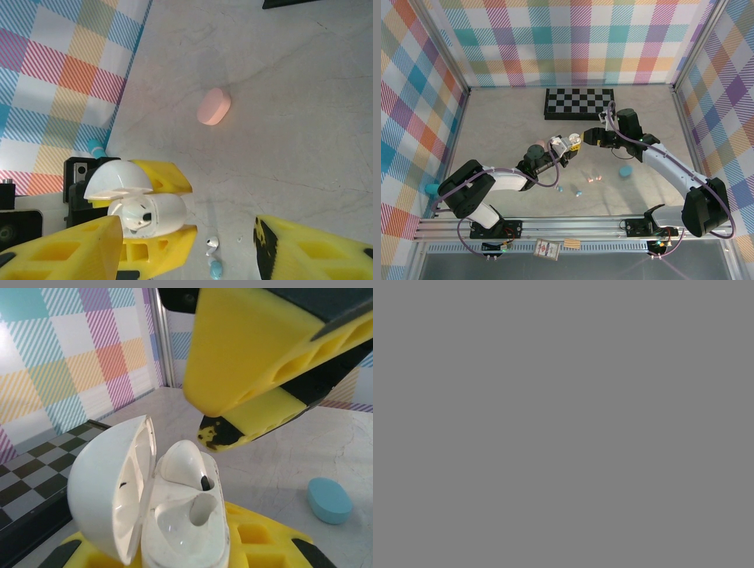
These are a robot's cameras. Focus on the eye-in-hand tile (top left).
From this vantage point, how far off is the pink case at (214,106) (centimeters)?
35 centimetres
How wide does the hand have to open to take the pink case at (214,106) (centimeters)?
4 centimetres
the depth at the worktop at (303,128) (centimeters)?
26 centimetres
